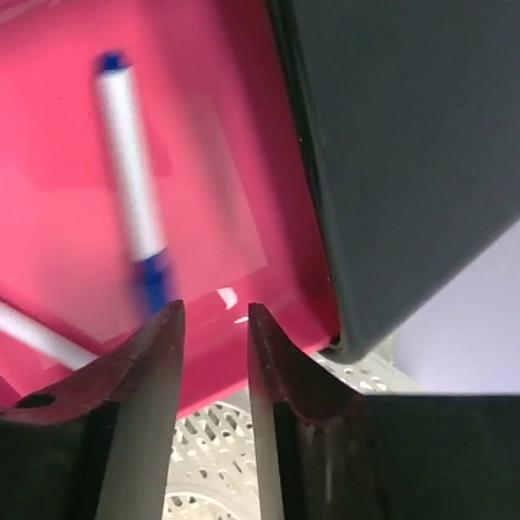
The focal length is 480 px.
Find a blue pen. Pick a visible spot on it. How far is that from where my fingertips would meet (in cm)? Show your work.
Where the fingertips would meet: pixel (213, 311), depth ≈ 14.9 cm
Blue pen: pixel (114, 77), depth ≈ 14.7 cm
Forward = object depth - fingertip depth = 14.7 - 14.9 = -0.2 cm
Right of the fingertips ≈ -3.0 cm
Down from the fingertips ≈ -7.2 cm
Total distance = √(forward² + right² + down²) = √((-0.2)² + (-3.0)² + (-7.2)²) = 7.8 cm
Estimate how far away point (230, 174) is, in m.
0.179
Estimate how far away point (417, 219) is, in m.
0.180
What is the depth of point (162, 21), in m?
0.141
